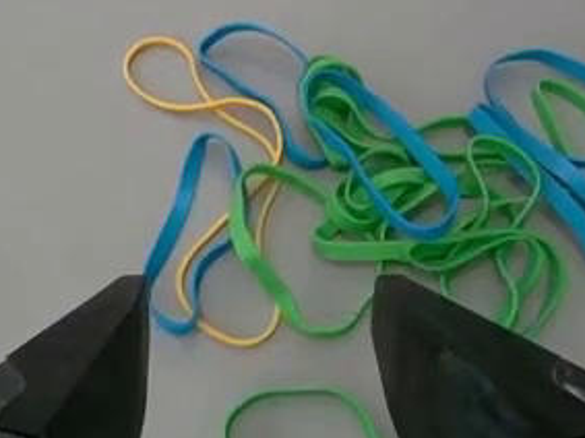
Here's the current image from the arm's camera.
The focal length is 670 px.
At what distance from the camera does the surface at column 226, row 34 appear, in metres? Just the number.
0.274
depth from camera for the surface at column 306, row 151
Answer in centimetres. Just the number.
25.5
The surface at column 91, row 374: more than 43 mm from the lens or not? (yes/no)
Yes
